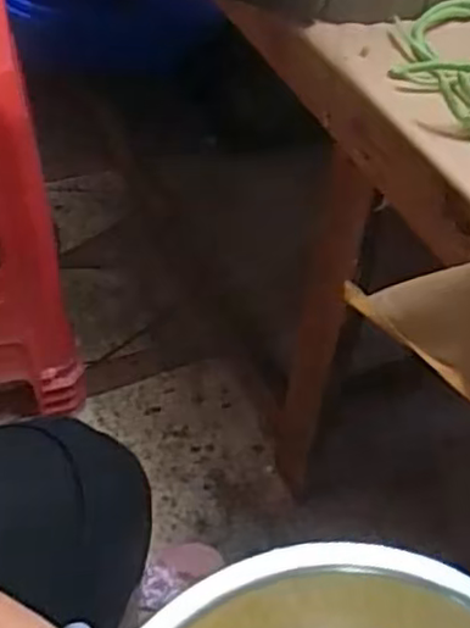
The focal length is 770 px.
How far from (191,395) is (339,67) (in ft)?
2.320

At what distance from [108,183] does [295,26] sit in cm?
89.2

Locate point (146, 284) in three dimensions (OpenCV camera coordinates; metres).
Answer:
(-0.159, -0.055, 1.404)

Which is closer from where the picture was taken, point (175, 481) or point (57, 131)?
point (175, 481)

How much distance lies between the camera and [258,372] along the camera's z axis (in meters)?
1.287

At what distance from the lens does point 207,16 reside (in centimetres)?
147.5

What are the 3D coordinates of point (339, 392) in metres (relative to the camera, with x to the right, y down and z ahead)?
(0.167, 0.123, 1.241)

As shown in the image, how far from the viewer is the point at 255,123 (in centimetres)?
161.4

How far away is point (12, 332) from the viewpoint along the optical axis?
1.078 m

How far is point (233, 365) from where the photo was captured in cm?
129.9

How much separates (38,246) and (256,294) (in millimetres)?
468

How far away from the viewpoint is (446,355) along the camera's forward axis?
21.94 inches

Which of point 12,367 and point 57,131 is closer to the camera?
point 12,367

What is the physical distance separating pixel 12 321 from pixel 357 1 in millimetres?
625

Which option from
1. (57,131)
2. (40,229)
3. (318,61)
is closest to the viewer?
(318,61)

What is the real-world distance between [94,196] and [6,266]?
0.609 meters

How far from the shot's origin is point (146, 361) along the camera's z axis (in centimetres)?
131.6

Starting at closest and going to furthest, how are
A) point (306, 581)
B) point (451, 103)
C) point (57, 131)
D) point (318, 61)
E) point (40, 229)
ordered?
1. point (306, 581)
2. point (451, 103)
3. point (318, 61)
4. point (40, 229)
5. point (57, 131)

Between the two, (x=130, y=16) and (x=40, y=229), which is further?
(x=130, y=16)

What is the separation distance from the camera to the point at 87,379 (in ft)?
4.255

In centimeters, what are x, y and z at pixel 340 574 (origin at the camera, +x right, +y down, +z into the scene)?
(7.1, 17.2, 53.0)

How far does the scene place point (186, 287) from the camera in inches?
54.77
